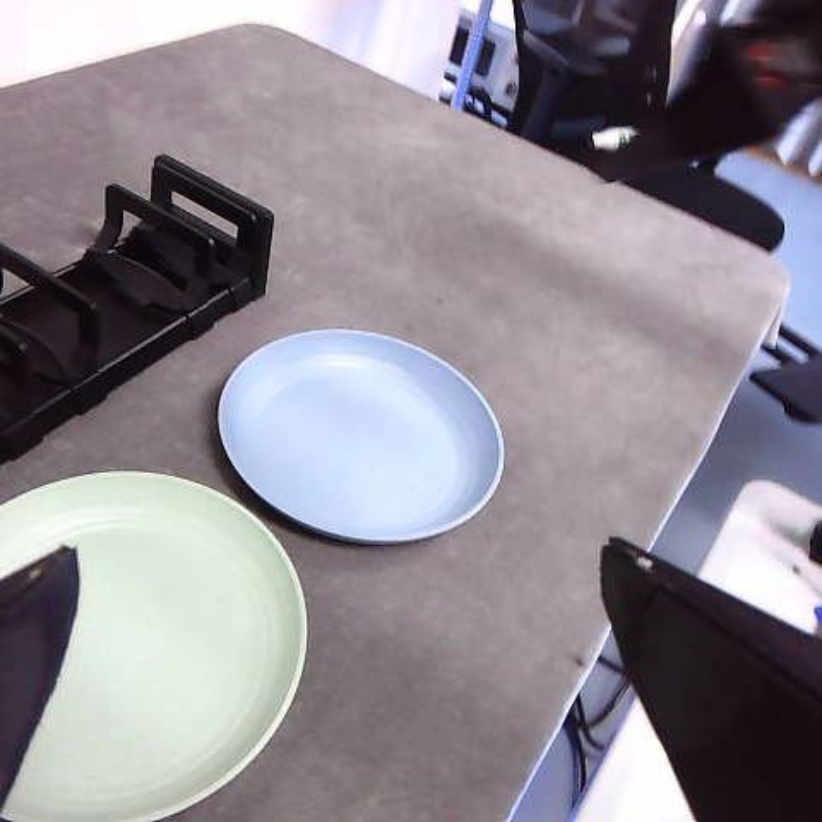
gripper-frame up/down to the green plate @ (182, 667) (cm; count up as positive): -20.1
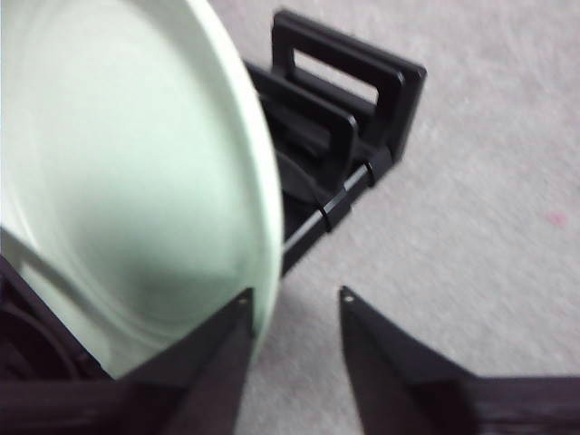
gripper-frame up/down to the green plate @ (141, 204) (cm; use signs: + is up): 2.0
